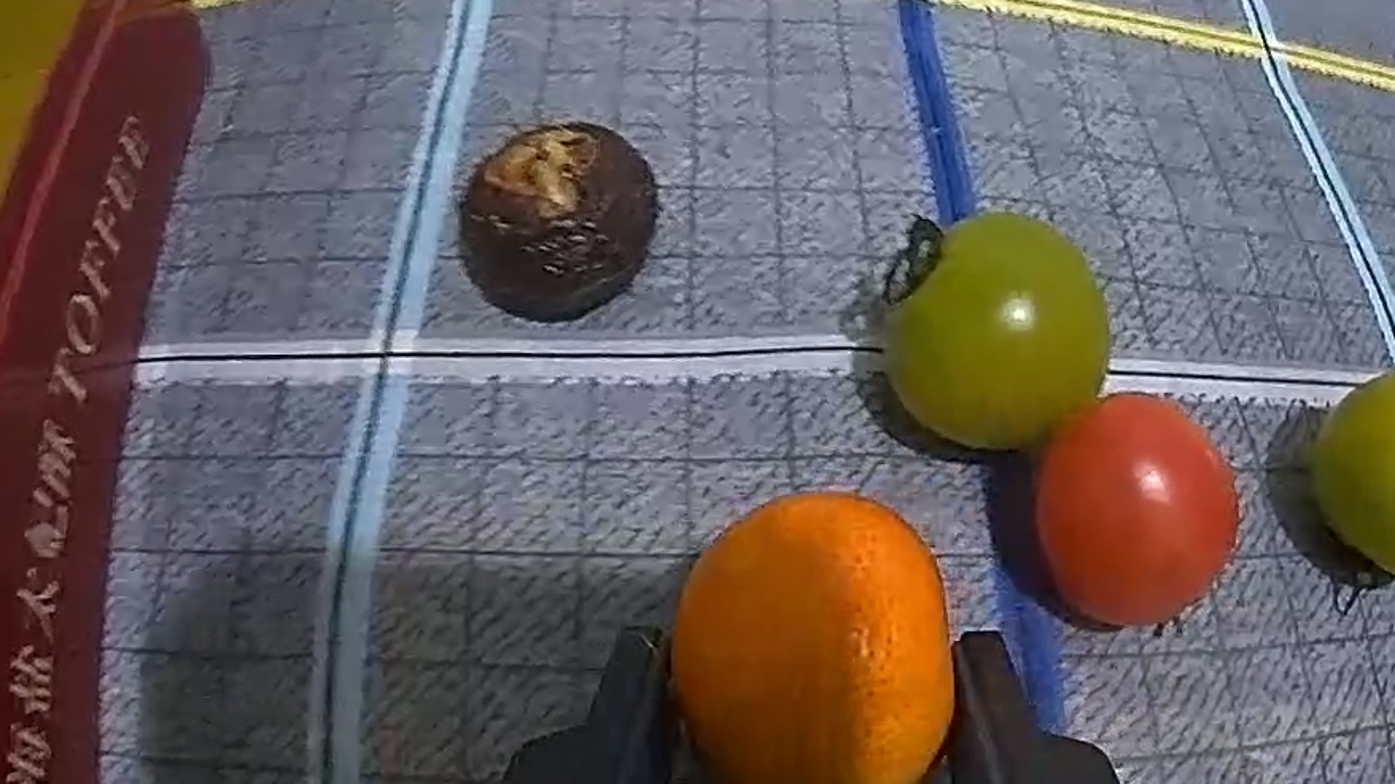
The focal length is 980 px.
Input: Copying the photo's arrangement of the red tomato at pixel (x=1133, y=490) and the dark brown fruit at pixel (x=559, y=210) onto a shelf, which side would the dark brown fruit at pixel (x=559, y=210) occupy, left or right?
Output: left
Input: Working left-to-right across the frame, which of the red tomato at pixel (x=1133, y=490) and the dark brown fruit at pixel (x=559, y=210) gets handled last, the dark brown fruit at pixel (x=559, y=210) or the red tomato at pixel (x=1133, y=490)?
Output: the red tomato
